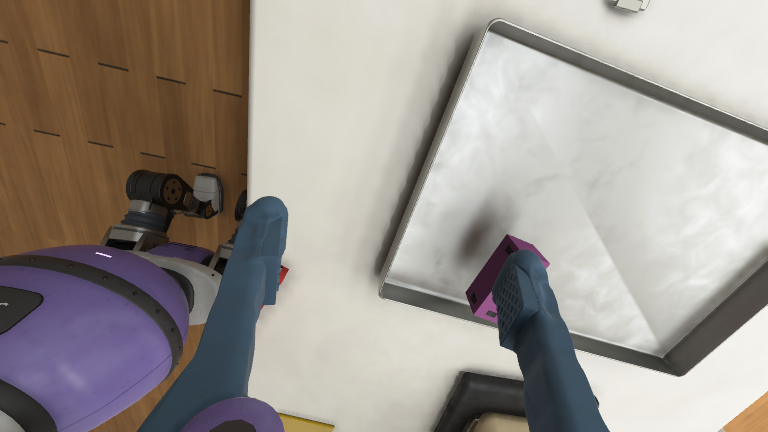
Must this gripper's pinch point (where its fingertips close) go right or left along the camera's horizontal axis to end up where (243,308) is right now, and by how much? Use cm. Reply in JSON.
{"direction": "left", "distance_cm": 4.2}

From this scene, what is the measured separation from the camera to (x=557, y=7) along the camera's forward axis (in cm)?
39.7

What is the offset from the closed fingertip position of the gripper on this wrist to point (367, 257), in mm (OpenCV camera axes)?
(-39, 69, 442)

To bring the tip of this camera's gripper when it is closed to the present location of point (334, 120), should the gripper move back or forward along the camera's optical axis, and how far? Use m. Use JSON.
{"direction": "forward", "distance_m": 0.330}

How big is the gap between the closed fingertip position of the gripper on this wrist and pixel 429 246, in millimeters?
434

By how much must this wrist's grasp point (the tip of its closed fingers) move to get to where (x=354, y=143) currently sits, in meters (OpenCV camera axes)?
(-0.056, -0.138, 0.345)

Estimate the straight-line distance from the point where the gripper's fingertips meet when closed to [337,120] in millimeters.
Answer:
381

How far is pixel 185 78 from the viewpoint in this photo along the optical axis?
113.1cm

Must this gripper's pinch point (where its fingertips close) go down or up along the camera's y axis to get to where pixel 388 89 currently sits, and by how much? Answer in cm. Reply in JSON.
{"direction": "up", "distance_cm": 21.3}

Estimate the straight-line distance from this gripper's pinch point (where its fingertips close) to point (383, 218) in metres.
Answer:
0.40

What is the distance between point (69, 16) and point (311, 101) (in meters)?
1.32

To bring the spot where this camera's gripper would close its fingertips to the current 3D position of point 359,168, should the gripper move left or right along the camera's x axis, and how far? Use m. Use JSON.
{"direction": "left", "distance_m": 0.049}

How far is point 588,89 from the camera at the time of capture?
1.429ft

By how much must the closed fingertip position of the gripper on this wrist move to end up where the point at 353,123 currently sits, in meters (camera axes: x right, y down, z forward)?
(-0.056, -0.167, 0.331)

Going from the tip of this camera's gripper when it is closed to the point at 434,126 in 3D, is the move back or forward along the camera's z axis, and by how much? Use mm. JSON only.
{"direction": "forward", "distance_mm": 332}

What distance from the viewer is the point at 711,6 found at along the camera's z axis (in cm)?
39.4

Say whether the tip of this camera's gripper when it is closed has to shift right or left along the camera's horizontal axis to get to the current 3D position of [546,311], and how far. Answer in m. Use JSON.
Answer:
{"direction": "right", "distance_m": 0.052}

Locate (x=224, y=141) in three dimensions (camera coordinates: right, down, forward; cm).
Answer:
(-69.3, -32.4, 123.4)

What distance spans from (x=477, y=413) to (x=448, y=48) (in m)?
0.82

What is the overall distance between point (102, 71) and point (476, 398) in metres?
1.74
